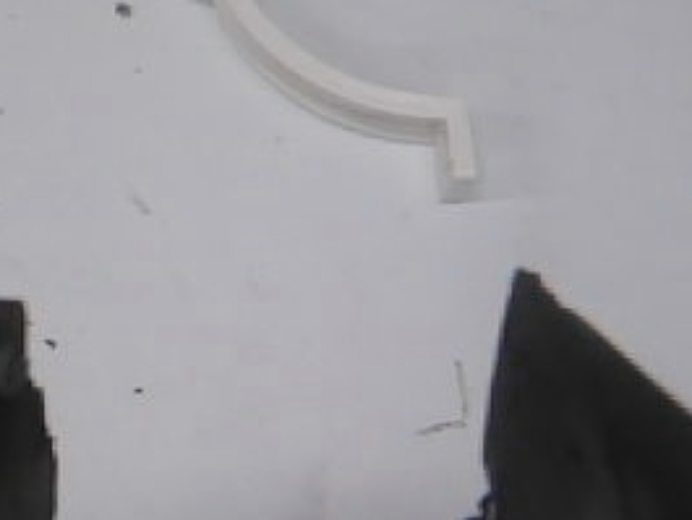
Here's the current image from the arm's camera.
Along the viewing direction, how far away is the surface at (539, 427)?
A: 11.3 cm B: 22.3 cm C: 5.7 cm D: 2.9 cm
Answer: A: 11.3 cm
Tell me how far into the scene the surface at (432, 309) sits, measured from the camera.
A: 14.9 cm B: 31.1 cm
Answer: B: 31.1 cm
The surface at (406, 9) is less than 20 cm from camera, true?
A: No B: Yes
Answer: A: No
Of the surface at (667, 437) and the surface at (228, 84), which lies nearer to the camera?
A: the surface at (228, 84) B: the surface at (667, 437)
Answer: B: the surface at (667, 437)
Please report the distance between the lens and the surface at (578, 69).
A: 21.7 cm B: 32.7 cm
Answer: B: 32.7 cm
